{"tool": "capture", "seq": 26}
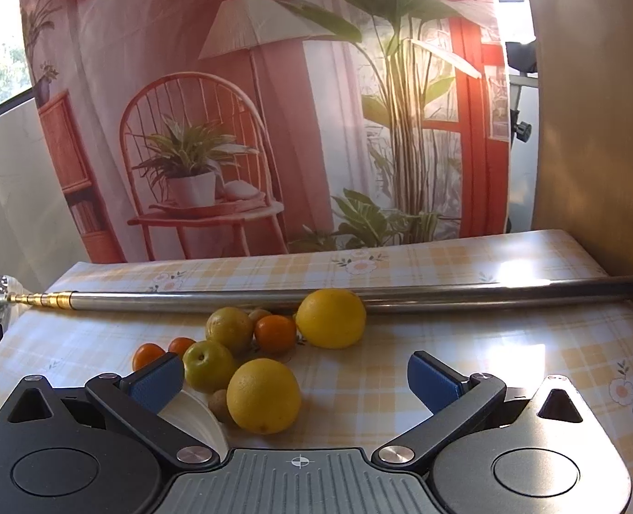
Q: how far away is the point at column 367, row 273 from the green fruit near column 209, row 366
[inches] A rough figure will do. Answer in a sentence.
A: The distance from the green fruit near column 209, row 366 to the point at column 367, row 273 is 9in.
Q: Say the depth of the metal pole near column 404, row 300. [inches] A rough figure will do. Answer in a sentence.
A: In camera coordinates, the metal pole near column 404, row 300 has a depth of 13in.
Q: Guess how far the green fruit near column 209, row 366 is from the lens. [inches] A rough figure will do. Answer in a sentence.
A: Measured from the camera, the green fruit near column 209, row 366 is 10in away.
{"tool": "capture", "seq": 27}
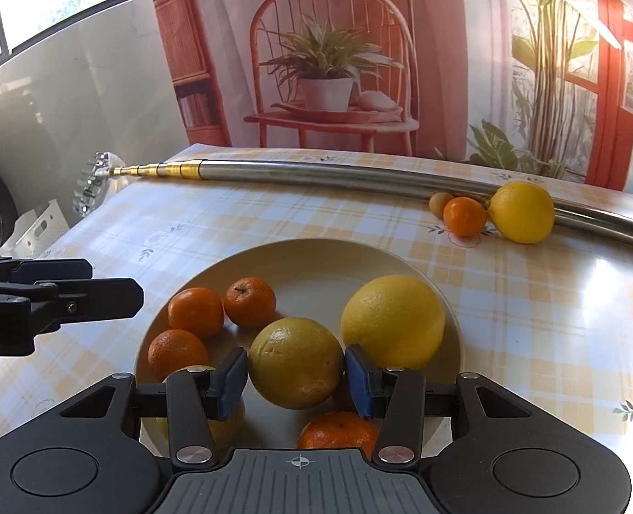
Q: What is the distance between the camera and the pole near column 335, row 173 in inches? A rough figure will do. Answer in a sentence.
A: Measured from the camera, the pole near column 335, row 173 is 15in away.
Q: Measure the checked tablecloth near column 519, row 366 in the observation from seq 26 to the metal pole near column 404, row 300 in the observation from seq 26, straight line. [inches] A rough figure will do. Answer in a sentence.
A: The metal pole near column 404, row 300 in the observation from seq 26 lies at a distance from the checked tablecloth near column 519, row 366 in the observation from seq 26 of about 5in.
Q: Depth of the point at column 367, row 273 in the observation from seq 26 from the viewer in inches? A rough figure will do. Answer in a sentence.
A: In camera coordinates, the point at column 367, row 273 in the observation from seq 26 has a depth of 16in.
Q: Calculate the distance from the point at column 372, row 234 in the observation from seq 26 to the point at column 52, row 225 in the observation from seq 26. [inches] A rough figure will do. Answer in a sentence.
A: From the point at column 372, row 234 in the observation from seq 26 to the point at column 52, row 225 in the observation from seq 26 it is 47in.
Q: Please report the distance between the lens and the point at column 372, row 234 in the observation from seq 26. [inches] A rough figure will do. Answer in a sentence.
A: Seen from the camera, the point at column 372, row 234 in the observation from seq 26 lies at a depth of 30in.
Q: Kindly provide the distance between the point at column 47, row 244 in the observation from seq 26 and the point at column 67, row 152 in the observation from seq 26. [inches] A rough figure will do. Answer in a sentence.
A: Between the point at column 47, row 244 in the observation from seq 26 and the point at column 67, row 152 in the observation from seq 26, the distance is 20in.
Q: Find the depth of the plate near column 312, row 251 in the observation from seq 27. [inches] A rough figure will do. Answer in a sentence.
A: The distance from the camera to the plate near column 312, row 251 in the observation from seq 27 comes out to 10in.
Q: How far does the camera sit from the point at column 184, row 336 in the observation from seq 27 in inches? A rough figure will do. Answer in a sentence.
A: The point at column 184, row 336 in the observation from seq 27 appears at a camera distance of 8in.
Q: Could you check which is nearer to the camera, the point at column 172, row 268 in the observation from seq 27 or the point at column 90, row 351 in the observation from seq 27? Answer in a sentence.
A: Looking at the point at column 172, row 268 in the observation from seq 27 and the point at column 90, row 351 in the observation from seq 27, what sits nearer the lens is the point at column 90, row 351 in the observation from seq 27.
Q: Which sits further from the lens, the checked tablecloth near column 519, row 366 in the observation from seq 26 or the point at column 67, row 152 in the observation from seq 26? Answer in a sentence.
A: Between the point at column 67, row 152 in the observation from seq 26 and the checked tablecloth near column 519, row 366 in the observation from seq 26, the more distant from the lens is the point at column 67, row 152 in the observation from seq 26.
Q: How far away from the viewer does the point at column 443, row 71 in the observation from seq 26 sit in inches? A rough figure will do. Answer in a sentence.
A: The camera depth at the point at column 443, row 71 in the observation from seq 26 is 21in.
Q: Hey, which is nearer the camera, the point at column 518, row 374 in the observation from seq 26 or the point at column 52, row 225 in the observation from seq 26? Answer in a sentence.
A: Looking at the point at column 518, row 374 in the observation from seq 26 and the point at column 52, row 225 in the observation from seq 26, the camera sits closer to the point at column 518, row 374 in the observation from seq 26.
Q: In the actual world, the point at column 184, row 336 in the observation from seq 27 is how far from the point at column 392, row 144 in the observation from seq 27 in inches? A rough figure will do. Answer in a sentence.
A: From the point at column 184, row 336 in the observation from seq 27 to the point at column 392, row 144 in the observation from seq 27 it is 27in.
